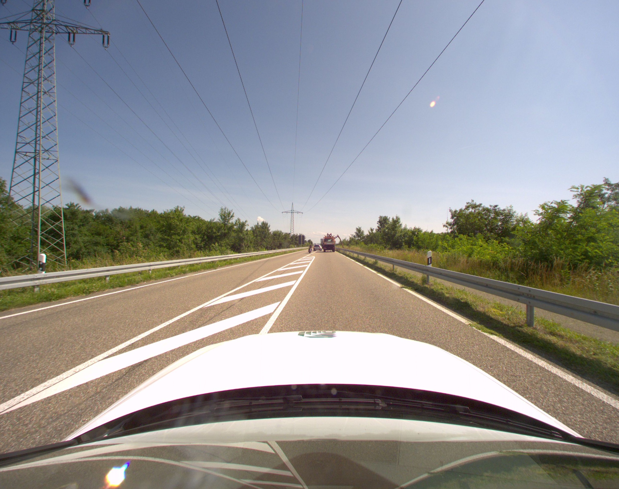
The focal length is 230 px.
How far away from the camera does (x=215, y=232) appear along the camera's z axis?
27360mm

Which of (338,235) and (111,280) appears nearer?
(111,280)

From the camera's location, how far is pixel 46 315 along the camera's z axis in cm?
518

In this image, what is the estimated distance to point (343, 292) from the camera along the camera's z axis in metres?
7.24

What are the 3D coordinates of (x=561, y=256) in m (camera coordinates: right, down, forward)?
(8.20, 0.43, 7.68)

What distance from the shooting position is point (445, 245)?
17.5m

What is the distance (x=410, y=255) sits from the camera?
18.3 meters

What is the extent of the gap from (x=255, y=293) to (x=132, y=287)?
4993 mm

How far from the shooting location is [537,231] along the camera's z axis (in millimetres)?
9891

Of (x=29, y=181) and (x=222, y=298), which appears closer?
(x=222, y=298)

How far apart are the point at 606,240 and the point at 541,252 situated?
8.64 ft

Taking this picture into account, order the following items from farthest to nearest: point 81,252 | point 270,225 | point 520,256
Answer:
point 270,225, point 81,252, point 520,256

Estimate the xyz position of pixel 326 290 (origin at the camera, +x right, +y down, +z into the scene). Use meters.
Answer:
(0.43, 1.55, 7.62)

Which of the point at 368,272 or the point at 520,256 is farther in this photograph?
the point at 368,272

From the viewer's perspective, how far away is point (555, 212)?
30.7ft

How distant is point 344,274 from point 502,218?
66.1 feet

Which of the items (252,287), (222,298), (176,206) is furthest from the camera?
(176,206)

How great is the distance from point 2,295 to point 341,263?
51.8 ft

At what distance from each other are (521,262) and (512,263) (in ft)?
1.12

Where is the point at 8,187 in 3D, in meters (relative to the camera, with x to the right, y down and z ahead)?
(-13.68, -2.46, 10.35)

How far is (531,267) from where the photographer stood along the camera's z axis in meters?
8.17

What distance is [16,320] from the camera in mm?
4831

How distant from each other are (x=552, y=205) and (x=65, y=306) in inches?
752
